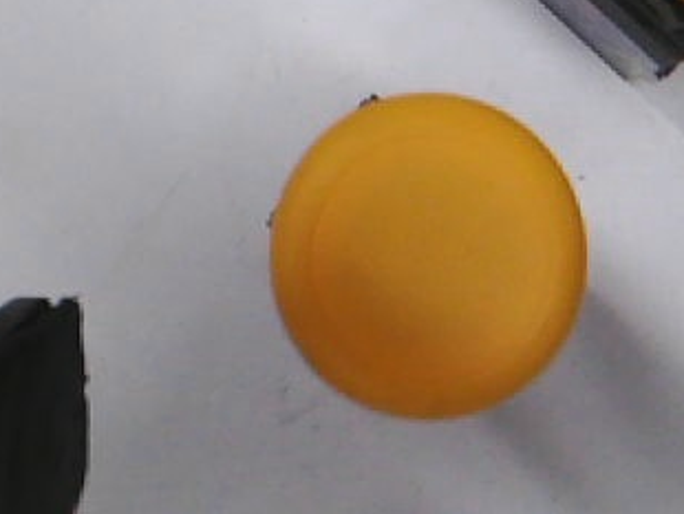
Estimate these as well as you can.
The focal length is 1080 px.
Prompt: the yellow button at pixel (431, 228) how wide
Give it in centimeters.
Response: Close to 3.7 cm.

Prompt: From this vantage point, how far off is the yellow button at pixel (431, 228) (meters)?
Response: Maybe 0.127 m.

